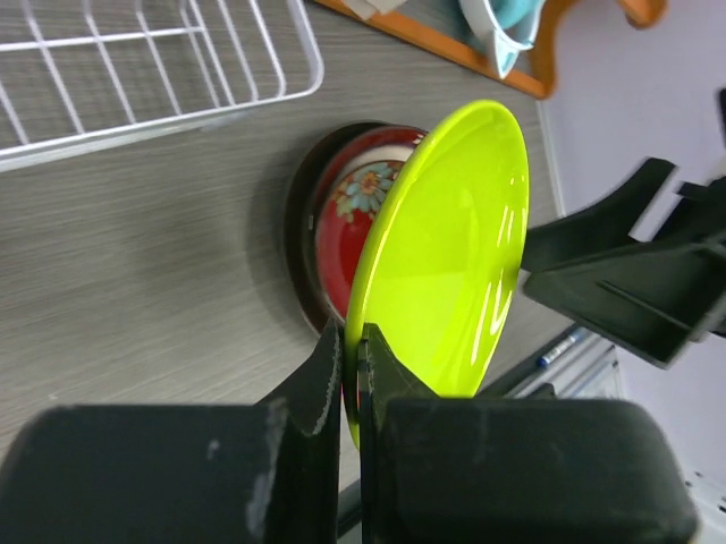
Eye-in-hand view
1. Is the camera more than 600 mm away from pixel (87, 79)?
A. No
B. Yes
A.
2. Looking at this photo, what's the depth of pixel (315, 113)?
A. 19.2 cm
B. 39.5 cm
B.
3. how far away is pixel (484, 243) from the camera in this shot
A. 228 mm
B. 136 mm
A.
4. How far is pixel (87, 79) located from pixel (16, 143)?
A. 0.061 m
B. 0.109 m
A.
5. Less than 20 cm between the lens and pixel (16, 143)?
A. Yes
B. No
B.
